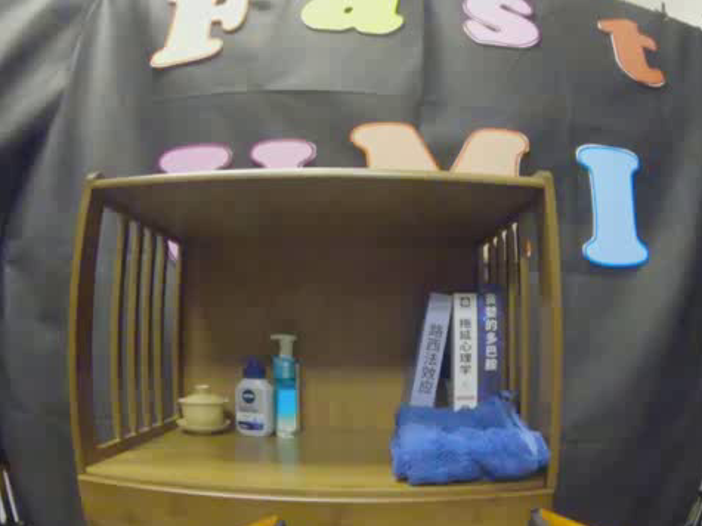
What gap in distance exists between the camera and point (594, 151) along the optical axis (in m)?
0.955

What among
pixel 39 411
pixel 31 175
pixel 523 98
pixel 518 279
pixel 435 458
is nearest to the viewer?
pixel 435 458

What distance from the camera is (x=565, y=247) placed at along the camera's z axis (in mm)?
904

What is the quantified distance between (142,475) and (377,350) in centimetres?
46.7

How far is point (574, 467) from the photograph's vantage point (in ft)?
2.655

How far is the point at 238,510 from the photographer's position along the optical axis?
428 mm

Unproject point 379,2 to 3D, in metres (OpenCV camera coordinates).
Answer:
(0.042, -0.759, 1.049)

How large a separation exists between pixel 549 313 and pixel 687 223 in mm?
695

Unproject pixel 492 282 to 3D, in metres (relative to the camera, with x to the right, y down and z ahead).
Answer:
(0.207, 0.030, 0.689)

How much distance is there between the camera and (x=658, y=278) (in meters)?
0.883

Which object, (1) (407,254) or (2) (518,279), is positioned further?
(1) (407,254)

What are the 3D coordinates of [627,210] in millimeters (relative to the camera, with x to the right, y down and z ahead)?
(584, -152, 921)

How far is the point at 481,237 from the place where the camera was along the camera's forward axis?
795 mm

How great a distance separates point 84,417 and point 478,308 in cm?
55.0

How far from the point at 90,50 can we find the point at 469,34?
90.8 cm

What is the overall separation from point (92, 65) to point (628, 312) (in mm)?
1365

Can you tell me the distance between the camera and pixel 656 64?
3.437 ft

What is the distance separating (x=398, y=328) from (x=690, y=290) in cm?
65.8

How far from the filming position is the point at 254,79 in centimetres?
99.3

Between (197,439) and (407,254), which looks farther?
(407,254)

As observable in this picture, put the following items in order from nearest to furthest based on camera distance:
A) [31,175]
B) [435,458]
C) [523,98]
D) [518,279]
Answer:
[435,458]
[518,279]
[31,175]
[523,98]

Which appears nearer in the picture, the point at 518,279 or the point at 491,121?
the point at 518,279

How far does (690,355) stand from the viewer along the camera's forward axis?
864 millimetres
